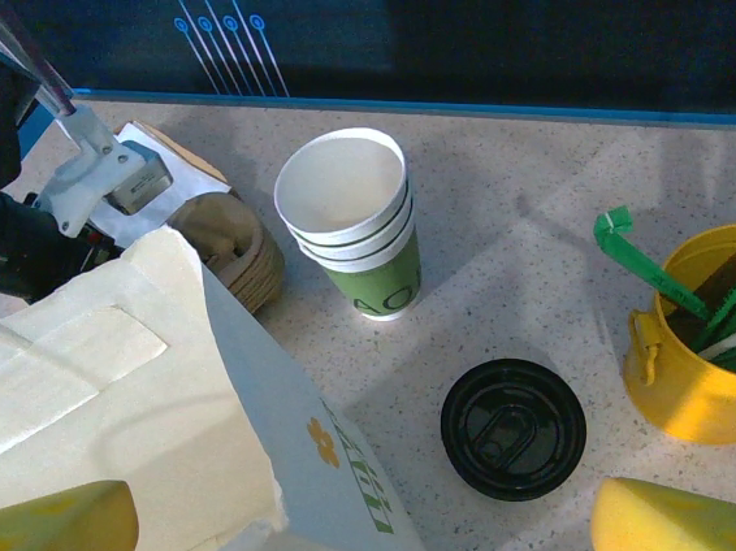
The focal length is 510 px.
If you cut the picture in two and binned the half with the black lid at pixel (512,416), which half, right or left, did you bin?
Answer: right
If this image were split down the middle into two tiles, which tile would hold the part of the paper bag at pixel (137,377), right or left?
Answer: left
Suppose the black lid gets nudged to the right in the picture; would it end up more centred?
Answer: no
